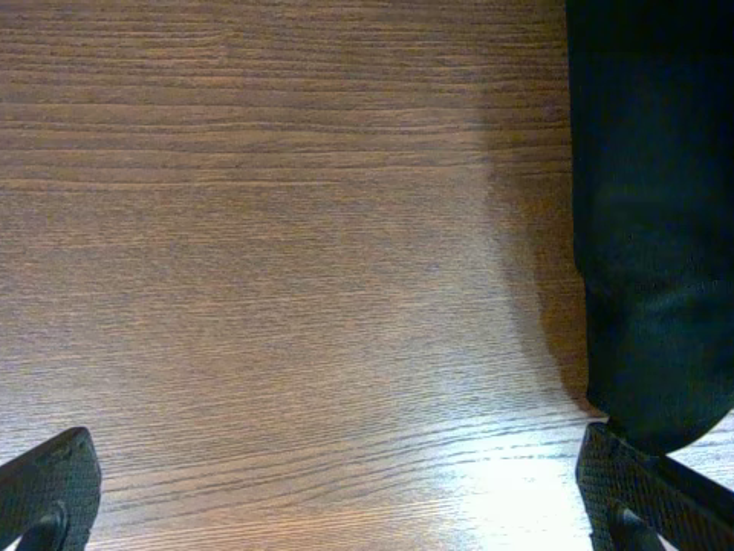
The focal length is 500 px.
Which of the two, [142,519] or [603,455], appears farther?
[142,519]

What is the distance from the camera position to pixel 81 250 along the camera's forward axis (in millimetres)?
209

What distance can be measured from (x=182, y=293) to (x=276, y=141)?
80mm

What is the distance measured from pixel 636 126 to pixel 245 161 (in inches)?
7.14

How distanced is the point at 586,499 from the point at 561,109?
0.634ft

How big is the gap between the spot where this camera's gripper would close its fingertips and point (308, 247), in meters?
0.144

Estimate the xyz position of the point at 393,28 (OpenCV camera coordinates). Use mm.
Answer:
(11, -106, 213)

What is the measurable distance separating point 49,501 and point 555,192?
236 millimetres

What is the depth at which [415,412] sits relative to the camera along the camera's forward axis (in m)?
0.264

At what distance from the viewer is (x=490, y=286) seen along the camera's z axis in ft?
0.831

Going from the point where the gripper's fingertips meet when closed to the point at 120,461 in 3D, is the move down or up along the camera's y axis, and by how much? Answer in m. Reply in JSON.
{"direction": "down", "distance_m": 0.058}

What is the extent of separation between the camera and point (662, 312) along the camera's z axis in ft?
0.801

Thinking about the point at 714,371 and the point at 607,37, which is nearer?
the point at 607,37

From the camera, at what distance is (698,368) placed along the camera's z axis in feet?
0.810

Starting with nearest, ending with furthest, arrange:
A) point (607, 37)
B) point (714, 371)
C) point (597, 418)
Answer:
point (607, 37) → point (714, 371) → point (597, 418)

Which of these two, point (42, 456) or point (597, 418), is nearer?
point (42, 456)

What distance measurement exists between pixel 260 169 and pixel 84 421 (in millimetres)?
146

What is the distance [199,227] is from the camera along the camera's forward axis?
21.7 cm

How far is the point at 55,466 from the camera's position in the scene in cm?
7.9

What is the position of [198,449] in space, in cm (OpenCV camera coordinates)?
(-8.5, 8.7, 24.4)

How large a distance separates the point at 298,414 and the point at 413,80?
0.168 meters

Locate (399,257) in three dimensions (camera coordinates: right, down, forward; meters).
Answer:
(0.015, -0.008, 0.240)

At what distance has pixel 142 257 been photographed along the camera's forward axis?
0.215m

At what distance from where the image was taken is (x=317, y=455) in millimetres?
259

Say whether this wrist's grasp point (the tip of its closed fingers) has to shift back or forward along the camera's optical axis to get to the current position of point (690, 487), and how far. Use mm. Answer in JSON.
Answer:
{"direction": "back", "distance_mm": 25}

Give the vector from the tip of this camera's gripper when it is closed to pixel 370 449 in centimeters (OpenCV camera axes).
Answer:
(0.7, 5.8, 16.9)

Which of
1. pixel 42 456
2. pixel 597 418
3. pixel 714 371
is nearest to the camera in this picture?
pixel 42 456
